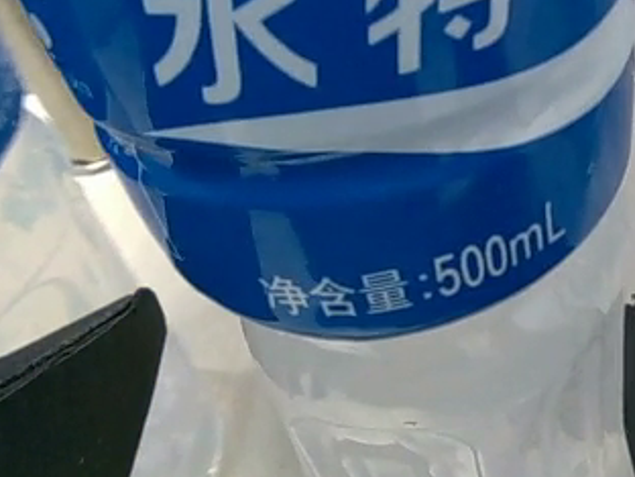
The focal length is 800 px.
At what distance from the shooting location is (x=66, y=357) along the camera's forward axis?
0.12m

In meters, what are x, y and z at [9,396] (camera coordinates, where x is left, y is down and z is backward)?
(0.037, 0.019, -0.102)

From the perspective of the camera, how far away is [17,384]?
105mm

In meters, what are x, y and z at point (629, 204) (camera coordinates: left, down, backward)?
(-0.086, -0.009, -0.210)

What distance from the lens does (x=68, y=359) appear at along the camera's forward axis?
117mm

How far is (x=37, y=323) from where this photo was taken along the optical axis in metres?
0.15

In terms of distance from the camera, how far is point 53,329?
0.495 ft

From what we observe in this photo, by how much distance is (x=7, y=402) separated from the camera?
0.10 metres

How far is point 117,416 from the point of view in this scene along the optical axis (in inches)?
5.30

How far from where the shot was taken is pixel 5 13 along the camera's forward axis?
251 millimetres

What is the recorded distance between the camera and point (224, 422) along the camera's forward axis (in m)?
0.20
